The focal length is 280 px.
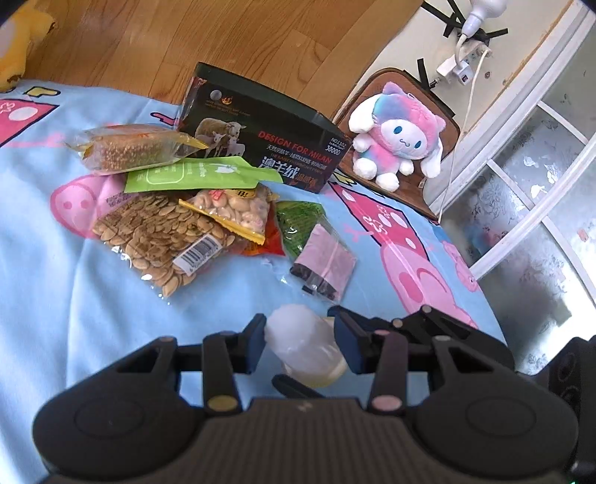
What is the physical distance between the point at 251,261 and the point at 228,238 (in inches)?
1.14

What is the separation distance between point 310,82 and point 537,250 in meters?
0.644

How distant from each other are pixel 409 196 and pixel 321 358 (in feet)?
1.998

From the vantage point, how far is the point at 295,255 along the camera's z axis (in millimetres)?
232

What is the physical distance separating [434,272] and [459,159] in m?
0.488

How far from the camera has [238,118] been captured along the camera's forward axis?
0.800 ft

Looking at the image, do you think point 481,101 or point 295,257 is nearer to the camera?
point 295,257

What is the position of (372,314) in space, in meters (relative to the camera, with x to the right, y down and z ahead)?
(0.063, 0.055, 0.250)

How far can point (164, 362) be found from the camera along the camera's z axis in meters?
0.075

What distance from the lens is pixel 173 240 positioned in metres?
0.164

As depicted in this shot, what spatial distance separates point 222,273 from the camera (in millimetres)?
185

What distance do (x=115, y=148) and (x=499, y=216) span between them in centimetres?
81.7

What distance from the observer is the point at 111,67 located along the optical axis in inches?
10.46

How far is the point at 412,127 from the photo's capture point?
1.443 feet

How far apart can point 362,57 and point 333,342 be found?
51.9 centimetres

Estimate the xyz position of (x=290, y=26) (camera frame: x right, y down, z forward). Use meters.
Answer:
(-0.023, -0.383, 0.346)

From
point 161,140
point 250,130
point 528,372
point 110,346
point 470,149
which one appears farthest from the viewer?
point 470,149

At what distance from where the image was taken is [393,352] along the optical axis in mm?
82

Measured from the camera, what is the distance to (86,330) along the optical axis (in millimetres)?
106

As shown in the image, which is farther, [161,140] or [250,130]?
[250,130]

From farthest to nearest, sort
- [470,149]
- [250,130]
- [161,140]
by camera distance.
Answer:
[470,149], [250,130], [161,140]

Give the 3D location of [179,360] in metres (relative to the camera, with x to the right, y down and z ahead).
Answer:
(-0.043, 0.037, 0.085)

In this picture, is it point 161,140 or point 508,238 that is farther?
point 508,238
